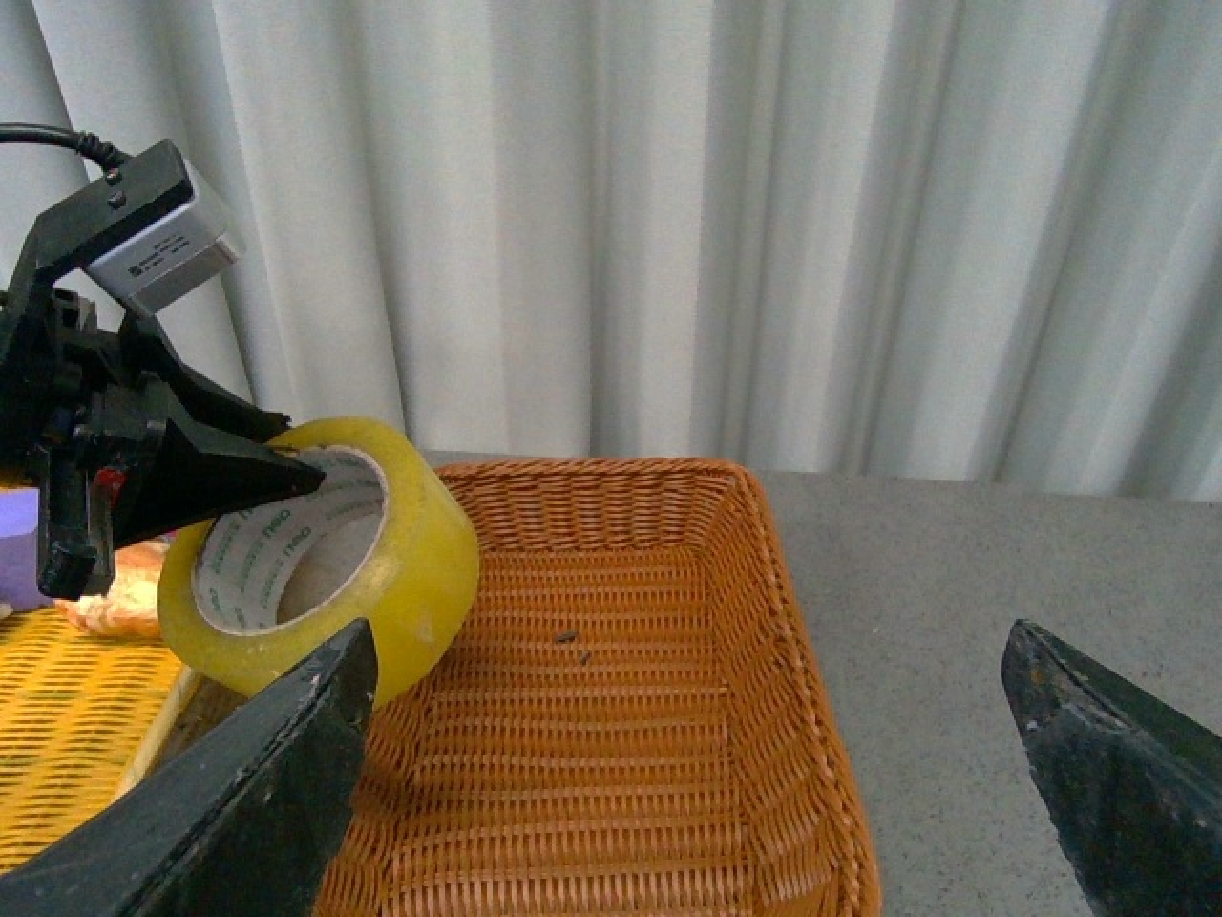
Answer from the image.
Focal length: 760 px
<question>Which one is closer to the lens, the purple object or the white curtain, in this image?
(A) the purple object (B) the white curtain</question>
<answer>A</answer>
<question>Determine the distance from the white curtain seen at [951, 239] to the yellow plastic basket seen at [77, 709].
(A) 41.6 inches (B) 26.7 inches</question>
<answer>B</answer>
